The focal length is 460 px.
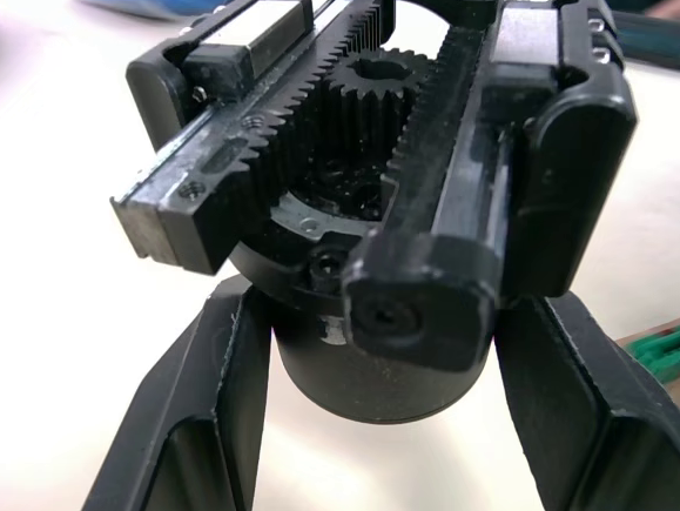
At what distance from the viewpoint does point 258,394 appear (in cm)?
7.9

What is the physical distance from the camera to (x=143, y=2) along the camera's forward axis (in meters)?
0.419

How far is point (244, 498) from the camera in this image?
0.067 metres

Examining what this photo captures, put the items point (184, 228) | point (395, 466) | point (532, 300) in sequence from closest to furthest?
point (184, 228)
point (532, 300)
point (395, 466)

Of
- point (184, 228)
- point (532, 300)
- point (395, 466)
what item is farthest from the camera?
point (395, 466)

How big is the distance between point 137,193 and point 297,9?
0.139ft

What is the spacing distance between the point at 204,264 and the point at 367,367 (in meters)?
0.035

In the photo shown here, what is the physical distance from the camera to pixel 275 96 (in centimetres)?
6.7

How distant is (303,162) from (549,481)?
0.196 ft

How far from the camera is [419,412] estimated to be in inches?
3.44

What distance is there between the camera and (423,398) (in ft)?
0.276

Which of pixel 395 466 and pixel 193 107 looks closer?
pixel 193 107

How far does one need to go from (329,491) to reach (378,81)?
96 mm

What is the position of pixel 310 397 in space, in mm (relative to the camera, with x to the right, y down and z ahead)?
(-6, 29, 95)

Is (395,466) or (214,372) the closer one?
(214,372)

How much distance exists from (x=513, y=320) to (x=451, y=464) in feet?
0.193

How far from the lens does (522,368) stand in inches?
2.97

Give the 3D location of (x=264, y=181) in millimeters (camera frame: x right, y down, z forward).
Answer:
(-10, -10, 61)

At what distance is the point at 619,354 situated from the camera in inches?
2.50

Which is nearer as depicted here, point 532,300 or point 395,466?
point 532,300

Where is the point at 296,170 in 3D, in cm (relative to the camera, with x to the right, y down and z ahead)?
(-0.6, -1.3, 6.9)

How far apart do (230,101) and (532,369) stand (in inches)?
2.39

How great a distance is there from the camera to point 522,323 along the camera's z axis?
7.6cm
